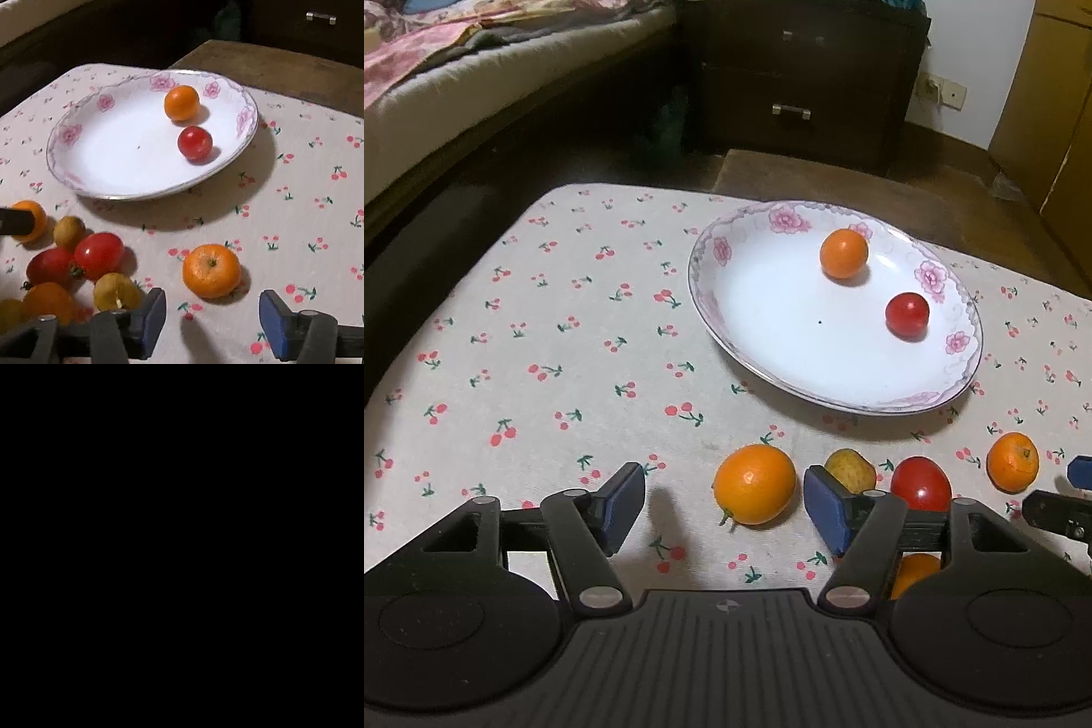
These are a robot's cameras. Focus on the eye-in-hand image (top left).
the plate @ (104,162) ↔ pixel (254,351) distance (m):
0.20
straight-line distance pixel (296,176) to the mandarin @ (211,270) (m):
0.12
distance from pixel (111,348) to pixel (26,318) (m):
0.13
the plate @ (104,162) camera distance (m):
0.29
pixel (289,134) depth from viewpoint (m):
0.28
